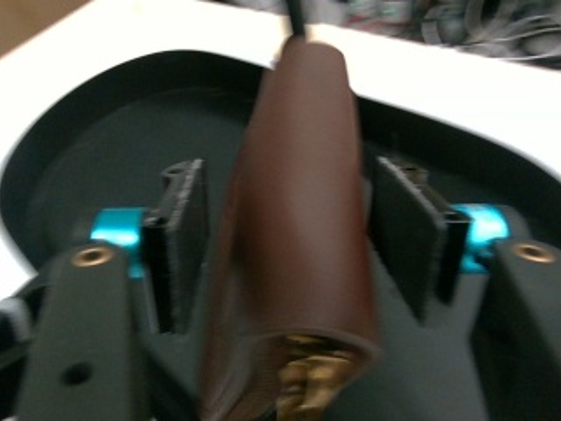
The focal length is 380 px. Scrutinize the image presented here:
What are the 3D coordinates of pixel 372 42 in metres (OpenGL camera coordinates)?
(0.061, 0.112, -0.257)

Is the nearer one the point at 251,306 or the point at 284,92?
the point at 251,306

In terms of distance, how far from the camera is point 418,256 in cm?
8.6

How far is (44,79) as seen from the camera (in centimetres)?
31.2

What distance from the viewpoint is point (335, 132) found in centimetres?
9.5

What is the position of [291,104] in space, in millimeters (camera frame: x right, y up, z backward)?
(3, 27, -97)

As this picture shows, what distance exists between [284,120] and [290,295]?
4.4 centimetres

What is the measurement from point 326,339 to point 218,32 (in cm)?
29.3

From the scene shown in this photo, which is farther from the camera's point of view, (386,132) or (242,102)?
(242,102)

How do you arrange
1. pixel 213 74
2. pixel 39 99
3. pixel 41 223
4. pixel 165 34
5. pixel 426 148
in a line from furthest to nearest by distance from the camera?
1. pixel 165 34
2. pixel 39 99
3. pixel 213 74
4. pixel 41 223
5. pixel 426 148

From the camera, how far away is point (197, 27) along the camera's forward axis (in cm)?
31.7

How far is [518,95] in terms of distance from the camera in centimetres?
20.4

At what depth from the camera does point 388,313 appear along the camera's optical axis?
0.145 meters

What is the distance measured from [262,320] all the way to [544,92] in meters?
0.206

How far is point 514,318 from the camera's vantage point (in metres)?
0.065

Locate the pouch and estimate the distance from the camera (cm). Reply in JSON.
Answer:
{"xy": [300, 202], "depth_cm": 8.4}

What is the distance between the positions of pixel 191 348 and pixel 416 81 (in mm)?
188

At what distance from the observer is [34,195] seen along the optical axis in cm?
21.8
